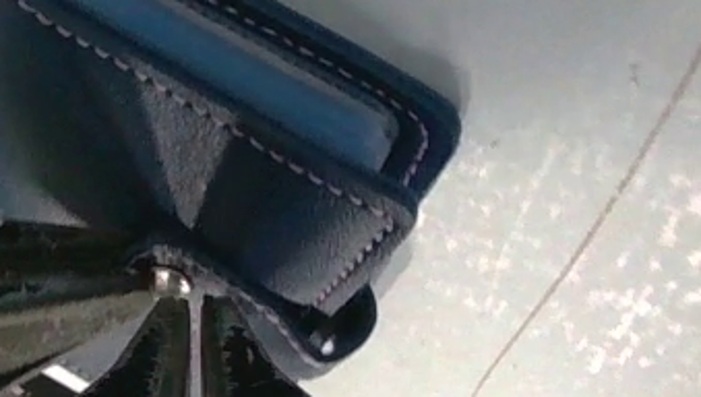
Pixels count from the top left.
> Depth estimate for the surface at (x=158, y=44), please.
Close to 0.125 metres.
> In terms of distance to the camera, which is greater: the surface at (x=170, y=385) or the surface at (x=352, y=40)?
the surface at (x=352, y=40)
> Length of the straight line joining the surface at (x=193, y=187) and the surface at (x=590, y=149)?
Around 0.056 metres.
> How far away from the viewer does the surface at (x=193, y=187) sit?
0.134 metres or so.
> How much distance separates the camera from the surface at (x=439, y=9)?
Estimated at 0.113 metres.
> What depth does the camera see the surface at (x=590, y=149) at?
0.119 metres or so.
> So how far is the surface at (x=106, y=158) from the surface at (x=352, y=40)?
It comes to 0.044 metres.
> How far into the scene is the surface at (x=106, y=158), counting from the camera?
It's about 0.137 metres away.
